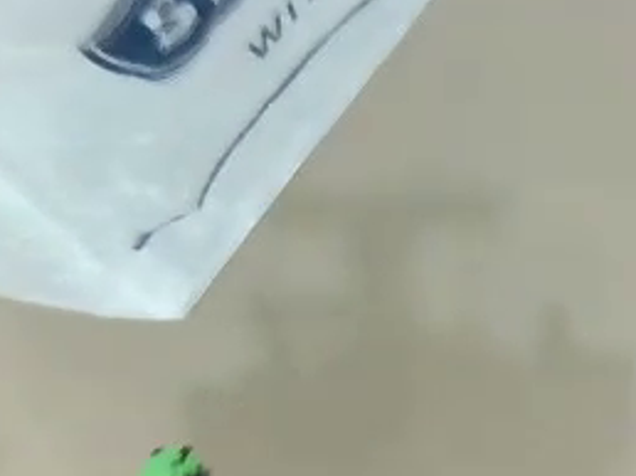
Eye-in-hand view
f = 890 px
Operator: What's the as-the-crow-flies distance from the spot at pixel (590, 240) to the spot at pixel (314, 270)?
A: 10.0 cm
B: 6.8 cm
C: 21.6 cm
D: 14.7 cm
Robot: A
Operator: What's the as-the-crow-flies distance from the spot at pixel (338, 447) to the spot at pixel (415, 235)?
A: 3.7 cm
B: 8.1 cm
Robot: B
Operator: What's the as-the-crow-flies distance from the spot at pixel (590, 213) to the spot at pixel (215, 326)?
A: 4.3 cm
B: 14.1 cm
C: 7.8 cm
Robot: B
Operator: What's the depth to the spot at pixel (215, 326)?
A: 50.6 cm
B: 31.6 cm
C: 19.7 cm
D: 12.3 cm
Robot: B
